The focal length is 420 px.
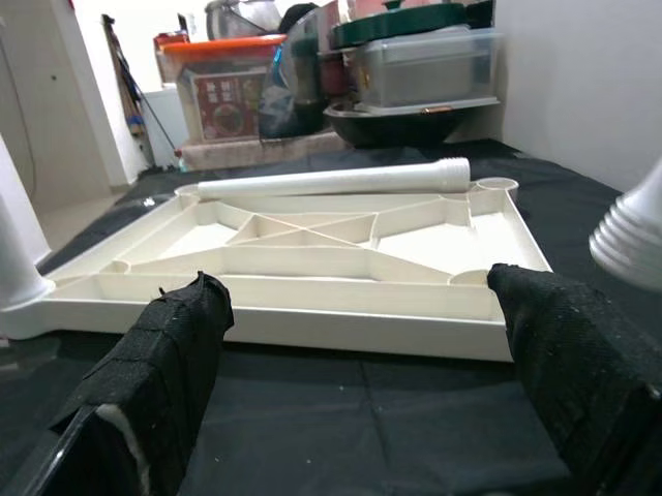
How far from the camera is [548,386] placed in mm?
79

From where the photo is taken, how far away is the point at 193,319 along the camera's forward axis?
83mm

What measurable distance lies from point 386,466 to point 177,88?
1.150 meters

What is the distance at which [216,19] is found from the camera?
1567mm

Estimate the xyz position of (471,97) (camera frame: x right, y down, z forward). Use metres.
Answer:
(0.283, -0.312, 0.875)

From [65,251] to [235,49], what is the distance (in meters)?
0.763

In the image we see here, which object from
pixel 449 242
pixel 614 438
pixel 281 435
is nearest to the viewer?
pixel 614 438

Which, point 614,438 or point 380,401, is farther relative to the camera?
point 380,401

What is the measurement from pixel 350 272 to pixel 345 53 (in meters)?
0.812

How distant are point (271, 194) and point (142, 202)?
10.80 inches

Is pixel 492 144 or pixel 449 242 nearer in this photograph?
pixel 449 242

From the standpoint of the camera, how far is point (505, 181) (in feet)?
1.811

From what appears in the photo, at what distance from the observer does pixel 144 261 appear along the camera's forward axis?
1.518 ft

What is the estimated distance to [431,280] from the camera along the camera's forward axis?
13.94 inches

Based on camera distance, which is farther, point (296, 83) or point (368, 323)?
point (296, 83)

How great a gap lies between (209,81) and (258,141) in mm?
197

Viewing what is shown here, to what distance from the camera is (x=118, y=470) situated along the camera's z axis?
0.061 m

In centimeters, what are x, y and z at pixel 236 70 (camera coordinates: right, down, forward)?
(-26.1, -46.9, 111.4)

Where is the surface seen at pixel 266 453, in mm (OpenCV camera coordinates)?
(-40, 120, 246)

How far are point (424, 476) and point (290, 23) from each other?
124.0 cm

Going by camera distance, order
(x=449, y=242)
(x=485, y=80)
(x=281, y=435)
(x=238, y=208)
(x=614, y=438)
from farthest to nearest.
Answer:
(x=485, y=80), (x=238, y=208), (x=449, y=242), (x=281, y=435), (x=614, y=438)

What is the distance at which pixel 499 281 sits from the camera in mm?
102

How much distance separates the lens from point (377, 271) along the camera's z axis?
1.285 ft
